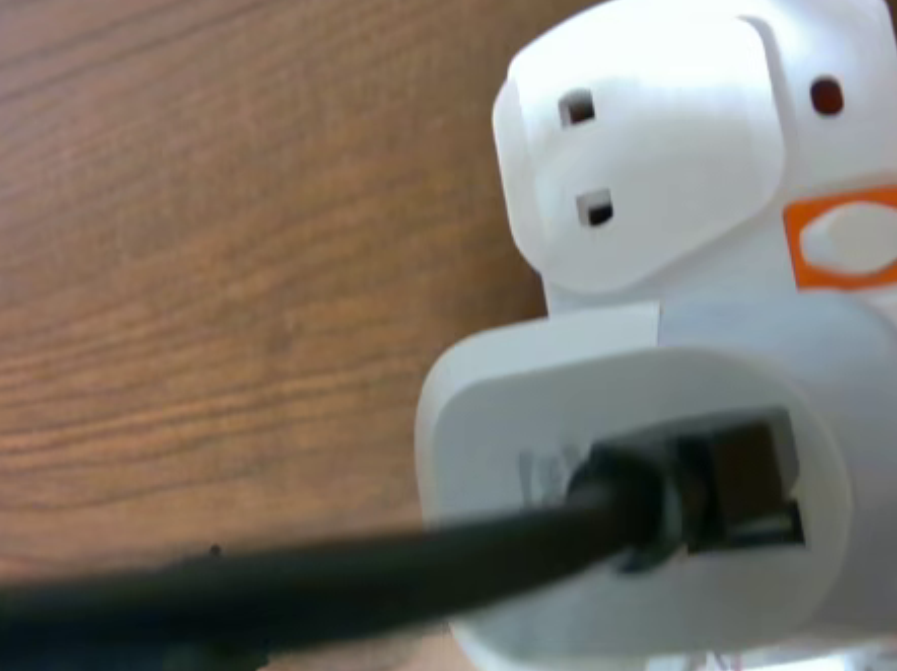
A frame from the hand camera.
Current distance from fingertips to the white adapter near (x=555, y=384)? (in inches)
1.3
